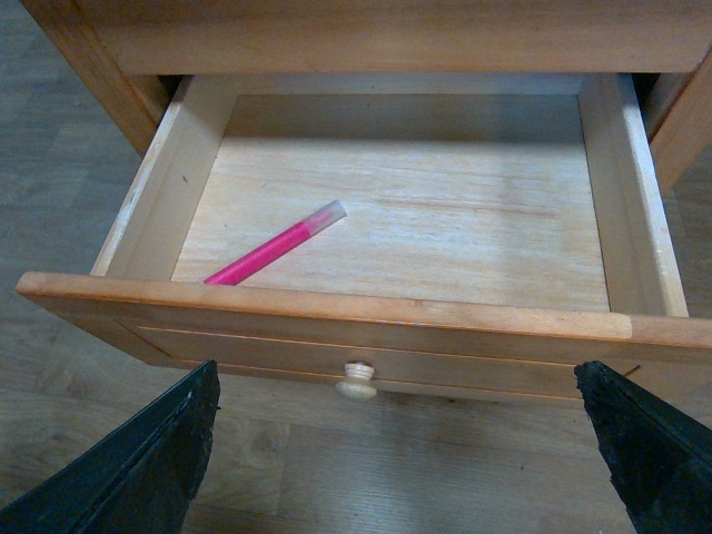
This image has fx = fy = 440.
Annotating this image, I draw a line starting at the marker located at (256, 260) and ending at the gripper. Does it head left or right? Right.
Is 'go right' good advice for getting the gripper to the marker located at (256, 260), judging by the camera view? No.
